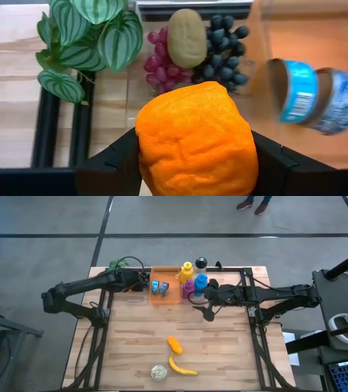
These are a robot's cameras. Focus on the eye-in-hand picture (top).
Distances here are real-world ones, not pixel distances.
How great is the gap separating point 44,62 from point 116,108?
0.113m

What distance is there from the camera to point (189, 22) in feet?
0.679

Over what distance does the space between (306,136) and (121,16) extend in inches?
12.11

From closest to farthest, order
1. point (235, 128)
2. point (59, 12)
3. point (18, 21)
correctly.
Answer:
point (235, 128)
point (59, 12)
point (18, 21)

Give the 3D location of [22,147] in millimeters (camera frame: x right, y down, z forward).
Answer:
(-235, 73, 267)

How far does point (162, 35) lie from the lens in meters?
0.239

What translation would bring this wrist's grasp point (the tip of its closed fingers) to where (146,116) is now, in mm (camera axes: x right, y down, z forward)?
(-24, -11, -23)

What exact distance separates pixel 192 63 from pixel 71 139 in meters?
0.204

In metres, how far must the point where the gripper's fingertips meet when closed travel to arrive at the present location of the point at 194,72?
0.148

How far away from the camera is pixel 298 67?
0.668 feet

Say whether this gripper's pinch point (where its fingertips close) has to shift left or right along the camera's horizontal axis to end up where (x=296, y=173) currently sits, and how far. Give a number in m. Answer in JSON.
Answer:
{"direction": "right", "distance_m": 0.029}

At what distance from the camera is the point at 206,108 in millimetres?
80

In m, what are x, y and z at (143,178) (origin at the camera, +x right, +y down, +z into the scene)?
(-0.016, 0.038, 0.085)

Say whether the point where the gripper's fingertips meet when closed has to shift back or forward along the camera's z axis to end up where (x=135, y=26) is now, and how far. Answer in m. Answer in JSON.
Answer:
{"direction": "forward", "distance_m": 0.084}

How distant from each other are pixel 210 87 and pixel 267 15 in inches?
10.93

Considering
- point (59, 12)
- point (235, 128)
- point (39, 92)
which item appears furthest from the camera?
point (39, 92)

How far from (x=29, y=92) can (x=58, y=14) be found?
0.175 meters

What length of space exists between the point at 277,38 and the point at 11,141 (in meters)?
0.459

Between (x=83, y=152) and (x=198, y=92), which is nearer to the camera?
(x=198, y=92)

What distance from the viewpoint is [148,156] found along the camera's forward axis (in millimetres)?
79

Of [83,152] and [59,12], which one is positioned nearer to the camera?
[59,12]

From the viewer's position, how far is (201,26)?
214mm

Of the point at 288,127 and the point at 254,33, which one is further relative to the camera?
the point at 254,33

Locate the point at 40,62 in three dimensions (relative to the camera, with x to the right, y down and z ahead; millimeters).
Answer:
(-173, -48, 223)

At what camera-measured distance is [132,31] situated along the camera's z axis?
19.3 cm

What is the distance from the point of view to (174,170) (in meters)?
0.075

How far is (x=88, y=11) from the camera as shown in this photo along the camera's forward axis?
167 millimetres
